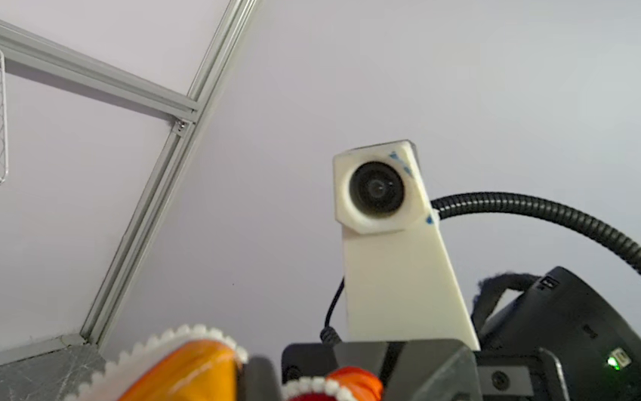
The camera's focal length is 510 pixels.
A string stretched from the spot at column 195, row 40 to the spot at column 534, row 9 would measure 48 cm.
The spot at column 414, row 168 has a depth from the camera of 21 cm.
Looking through the camera, the spot at column 432, row 396 is about 17 cm away.
